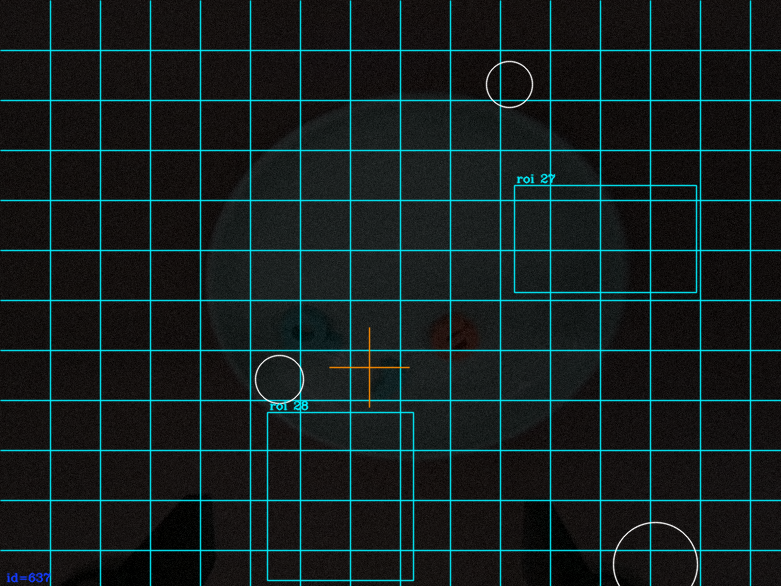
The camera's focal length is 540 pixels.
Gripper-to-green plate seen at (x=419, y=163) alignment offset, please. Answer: 1.7 cm to the right; 11.9 cm up
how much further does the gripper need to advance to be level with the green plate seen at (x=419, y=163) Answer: ~8.8 cm
